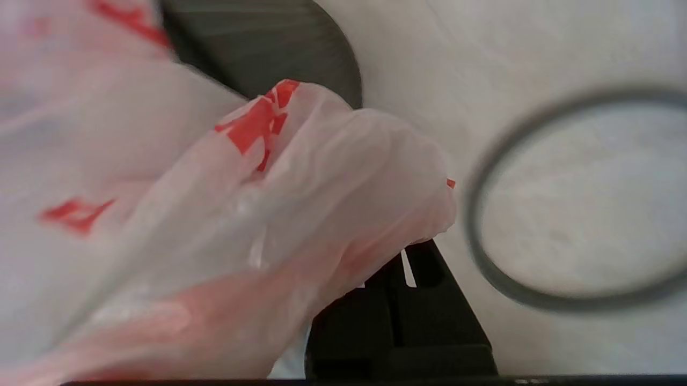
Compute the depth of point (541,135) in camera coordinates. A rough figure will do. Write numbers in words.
Thirty-one centimetres
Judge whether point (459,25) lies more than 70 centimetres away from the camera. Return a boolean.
False
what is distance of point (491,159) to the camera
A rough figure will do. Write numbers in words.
Thirty-three centimetres
